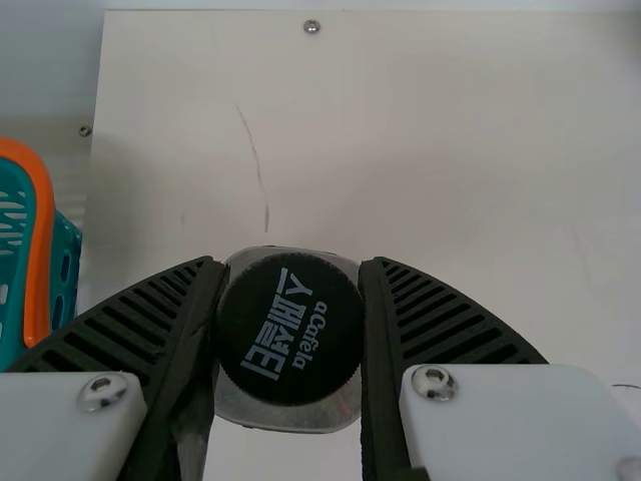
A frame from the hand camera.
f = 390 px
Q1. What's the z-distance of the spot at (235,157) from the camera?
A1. around 28.6 centimetres

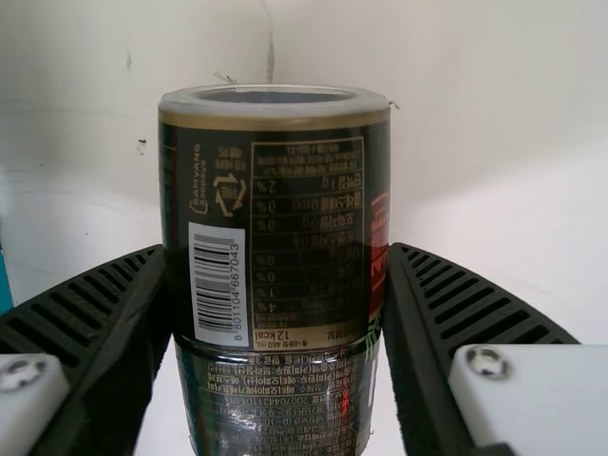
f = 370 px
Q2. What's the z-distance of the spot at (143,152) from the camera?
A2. around 15.5 centimetres

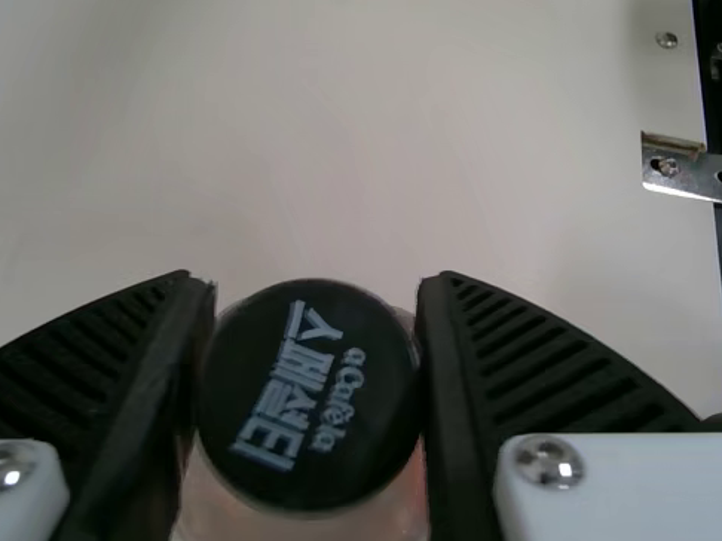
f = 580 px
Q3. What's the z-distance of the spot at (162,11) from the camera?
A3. around 32.8 centimetres

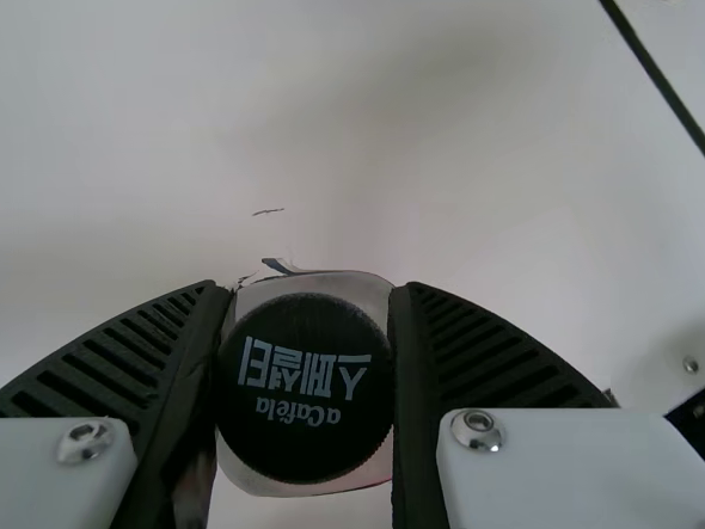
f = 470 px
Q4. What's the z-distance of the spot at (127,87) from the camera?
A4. around 35.3 centimetres

